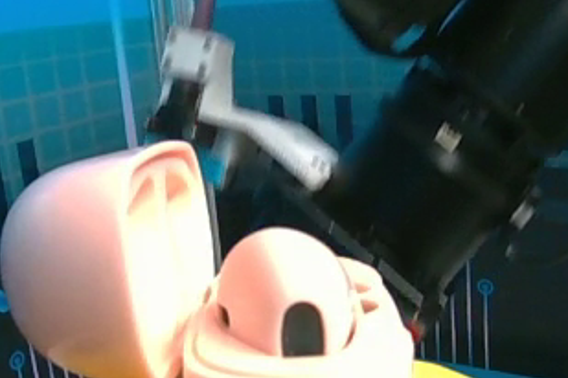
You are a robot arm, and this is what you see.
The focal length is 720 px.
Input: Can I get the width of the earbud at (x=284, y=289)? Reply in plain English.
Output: I'd put it at 1.3 cm.
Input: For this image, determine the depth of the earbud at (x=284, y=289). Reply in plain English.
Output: 6.3 cm.
